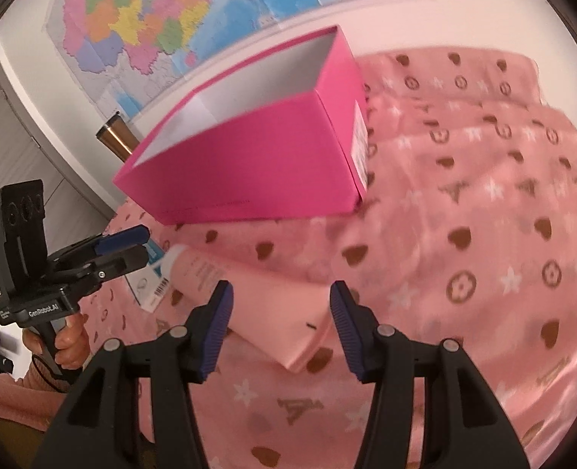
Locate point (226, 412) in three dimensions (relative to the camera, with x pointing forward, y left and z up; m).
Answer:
(0.123, 0.041, -0.124)

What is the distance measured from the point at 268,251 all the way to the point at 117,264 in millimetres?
123

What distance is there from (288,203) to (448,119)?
20.5 centimetres

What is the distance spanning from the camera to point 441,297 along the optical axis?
114mm

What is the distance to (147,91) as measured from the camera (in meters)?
0.430

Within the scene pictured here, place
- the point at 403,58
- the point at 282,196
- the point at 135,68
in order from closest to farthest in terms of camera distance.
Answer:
the point at 282,196 → the point at 403,58 → the point at 135,68

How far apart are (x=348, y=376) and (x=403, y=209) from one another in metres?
0.122

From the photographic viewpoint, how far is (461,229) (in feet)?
0.424

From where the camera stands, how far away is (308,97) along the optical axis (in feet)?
0.345

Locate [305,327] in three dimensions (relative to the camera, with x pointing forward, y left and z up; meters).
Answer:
(0.137, -0.011, -0.058)

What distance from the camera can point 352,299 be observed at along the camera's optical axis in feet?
0.326

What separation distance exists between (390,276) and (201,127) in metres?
0.403

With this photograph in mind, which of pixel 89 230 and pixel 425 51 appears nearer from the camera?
pixel 425 51

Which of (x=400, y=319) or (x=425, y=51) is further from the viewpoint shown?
(x=425, y=51)

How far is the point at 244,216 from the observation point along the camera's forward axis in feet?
0.749

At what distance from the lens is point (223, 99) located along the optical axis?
363 mm

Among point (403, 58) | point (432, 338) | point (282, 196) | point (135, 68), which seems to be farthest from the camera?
point (135, 68)

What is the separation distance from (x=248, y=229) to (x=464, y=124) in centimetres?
25.9

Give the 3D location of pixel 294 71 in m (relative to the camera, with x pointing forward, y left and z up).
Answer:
(0.293, -0.011, 0.247)

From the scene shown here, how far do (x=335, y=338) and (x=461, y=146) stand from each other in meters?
0.197

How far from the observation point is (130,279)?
0.240 metres

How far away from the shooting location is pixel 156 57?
0.338m

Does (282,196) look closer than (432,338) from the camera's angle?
No
